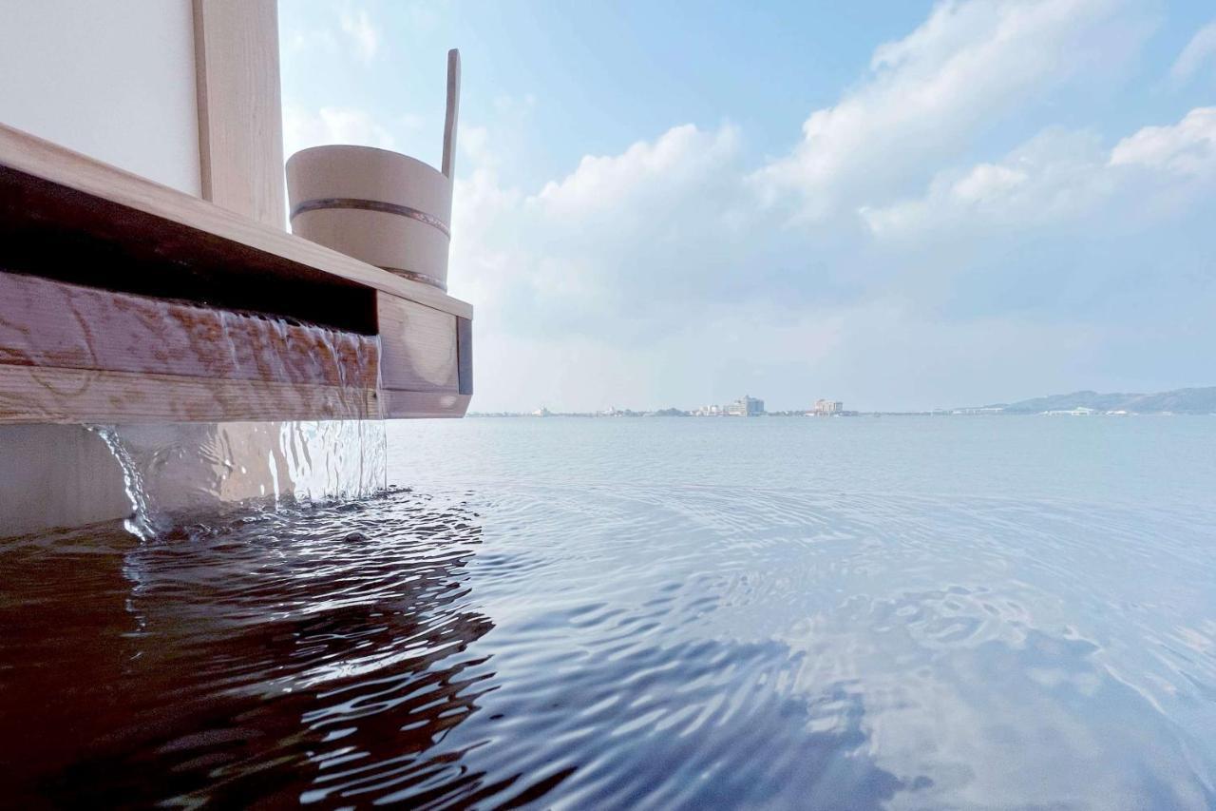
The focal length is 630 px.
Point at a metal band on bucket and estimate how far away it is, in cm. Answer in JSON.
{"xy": [371, 207], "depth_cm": 79.7}
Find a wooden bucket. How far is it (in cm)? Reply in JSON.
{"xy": [380, 201], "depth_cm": 80.2}
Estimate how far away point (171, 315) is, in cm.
53.4
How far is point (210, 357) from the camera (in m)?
0.565
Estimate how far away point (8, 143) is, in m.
0.432
